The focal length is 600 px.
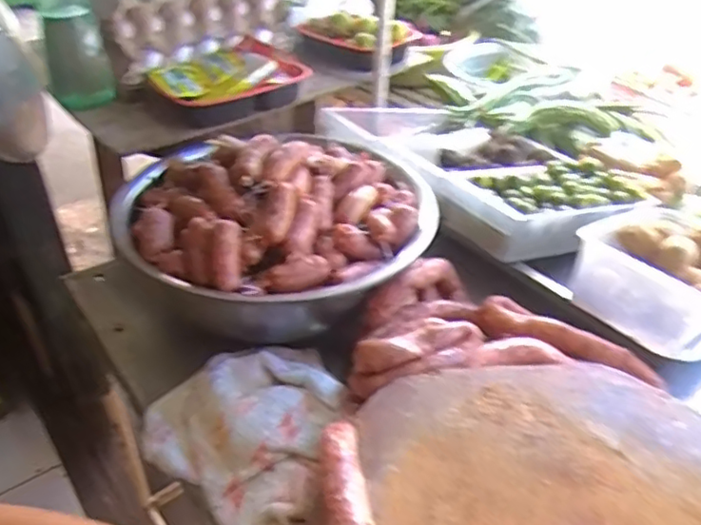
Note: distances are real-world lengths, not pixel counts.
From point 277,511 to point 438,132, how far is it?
2.357 ft

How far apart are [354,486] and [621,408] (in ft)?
0.825

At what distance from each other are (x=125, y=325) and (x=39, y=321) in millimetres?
687

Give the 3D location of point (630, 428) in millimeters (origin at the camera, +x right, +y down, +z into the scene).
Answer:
(228, 136, 505)

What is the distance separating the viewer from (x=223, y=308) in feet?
2.038

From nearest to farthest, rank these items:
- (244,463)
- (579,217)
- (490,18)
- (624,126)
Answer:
(244,463) < (579,217) < (624,126) < (490,18)

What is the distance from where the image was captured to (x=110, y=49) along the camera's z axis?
846mm

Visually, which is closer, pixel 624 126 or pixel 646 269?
pixel 646 269

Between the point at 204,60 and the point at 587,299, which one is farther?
the point at 204,60

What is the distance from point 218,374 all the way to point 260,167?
0.748ft

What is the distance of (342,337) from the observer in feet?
2.202

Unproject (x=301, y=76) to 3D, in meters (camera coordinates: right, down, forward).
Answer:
(-0.073, -0.269, 0.881)

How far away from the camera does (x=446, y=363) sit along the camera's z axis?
57.7 cm

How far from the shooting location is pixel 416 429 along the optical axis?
0.496 meters

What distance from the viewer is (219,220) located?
1.994 ft

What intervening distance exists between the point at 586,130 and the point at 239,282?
70.7cm

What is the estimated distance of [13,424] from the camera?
1.344 metres

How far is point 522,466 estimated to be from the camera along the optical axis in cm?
47.3

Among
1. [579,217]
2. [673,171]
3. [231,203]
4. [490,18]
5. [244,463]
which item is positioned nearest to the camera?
[244,463]

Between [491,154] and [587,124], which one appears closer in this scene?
[491,154]

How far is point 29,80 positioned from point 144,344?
48.3 cm

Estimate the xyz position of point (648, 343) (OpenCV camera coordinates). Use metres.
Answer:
(0.304, 0.084, 0.638)

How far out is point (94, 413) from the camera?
1.386m
